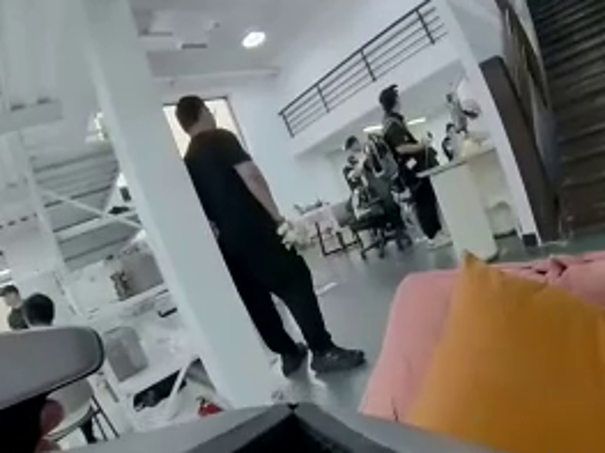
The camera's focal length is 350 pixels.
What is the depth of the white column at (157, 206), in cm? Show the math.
Physical size ≈ 28.1 cm
Edges: (138, 214), (193, 192)
Size in pixels = √((193 - 138)² + (214 - 192)²) = 59 px
Depth = focal length · physical size / size in pixels = 350 · 28.1 / 59 = 166.7 cm
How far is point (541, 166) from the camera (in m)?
1.926
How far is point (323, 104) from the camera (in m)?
7.428
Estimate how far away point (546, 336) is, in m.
0.373
